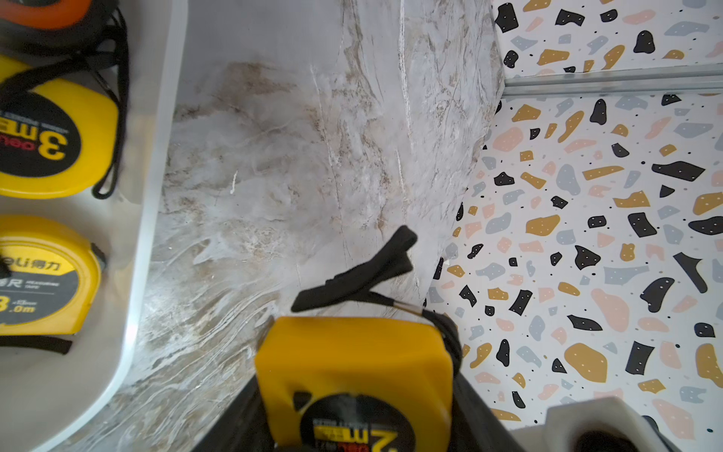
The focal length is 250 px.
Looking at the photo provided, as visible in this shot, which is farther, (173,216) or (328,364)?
(173,216)

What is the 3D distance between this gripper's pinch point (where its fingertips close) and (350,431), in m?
0.023

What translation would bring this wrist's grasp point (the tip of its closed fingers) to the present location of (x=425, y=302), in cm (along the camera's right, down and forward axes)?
(17.4, 10.9, 55.2)

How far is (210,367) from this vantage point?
238 millimetres

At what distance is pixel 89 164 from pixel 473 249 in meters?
0.634

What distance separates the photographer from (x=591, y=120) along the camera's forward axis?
0.515 meters

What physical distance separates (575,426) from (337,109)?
26.7cm

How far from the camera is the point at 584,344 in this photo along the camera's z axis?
47.1 cm

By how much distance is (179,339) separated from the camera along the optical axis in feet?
0.690

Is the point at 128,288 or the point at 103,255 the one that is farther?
the point at 103,255

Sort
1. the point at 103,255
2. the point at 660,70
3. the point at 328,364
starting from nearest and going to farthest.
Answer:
1. the point at 328,364
2. the point at 103,255
3. the point at 660,70

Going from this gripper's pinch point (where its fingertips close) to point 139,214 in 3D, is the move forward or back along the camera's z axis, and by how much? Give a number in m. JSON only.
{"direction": "forward", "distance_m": 0.023}

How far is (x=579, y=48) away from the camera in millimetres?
486

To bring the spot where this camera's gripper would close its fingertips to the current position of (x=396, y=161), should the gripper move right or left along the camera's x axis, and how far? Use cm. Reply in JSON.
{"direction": "right", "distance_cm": 5.4}

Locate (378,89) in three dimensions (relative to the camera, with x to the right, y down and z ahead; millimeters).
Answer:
(24, -155, 287)

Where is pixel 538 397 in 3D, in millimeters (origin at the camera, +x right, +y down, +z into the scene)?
(355, 296, 496)

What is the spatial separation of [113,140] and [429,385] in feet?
0.591

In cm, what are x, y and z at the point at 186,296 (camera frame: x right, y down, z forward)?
(-13.8, 4.6, 20.5)

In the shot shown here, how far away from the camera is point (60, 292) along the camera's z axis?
0.129 meters

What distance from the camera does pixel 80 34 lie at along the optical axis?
10.6 centimetres

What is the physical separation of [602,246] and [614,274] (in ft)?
0.163

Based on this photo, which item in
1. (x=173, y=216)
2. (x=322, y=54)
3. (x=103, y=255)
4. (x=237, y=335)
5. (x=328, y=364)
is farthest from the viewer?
(x=237, y=335)

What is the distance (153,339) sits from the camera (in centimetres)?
19.7

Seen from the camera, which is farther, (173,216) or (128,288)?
(173,216)

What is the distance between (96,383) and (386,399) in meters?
0.160

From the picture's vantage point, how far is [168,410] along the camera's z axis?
222 mm

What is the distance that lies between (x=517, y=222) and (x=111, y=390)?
65.5 centimetres
